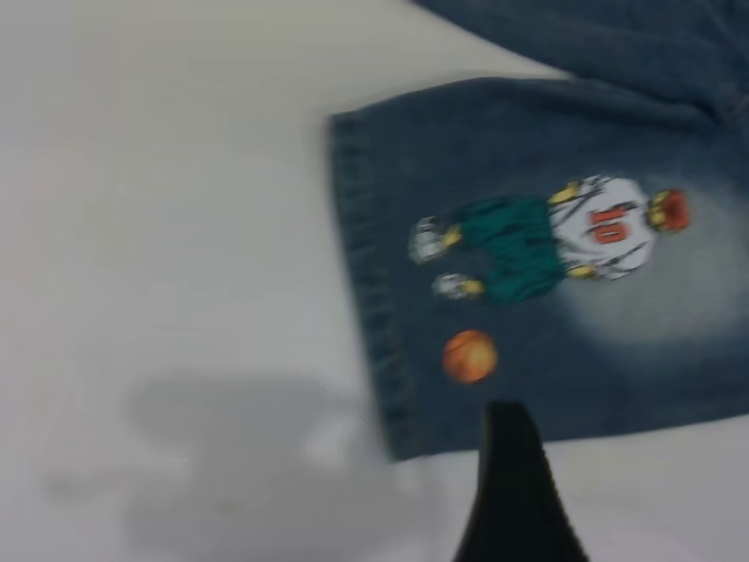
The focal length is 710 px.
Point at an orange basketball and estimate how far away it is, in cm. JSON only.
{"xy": [468, 355], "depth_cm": 36.6}
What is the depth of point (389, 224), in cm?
37.8
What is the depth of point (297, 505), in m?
0.344
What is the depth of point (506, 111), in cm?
39.9
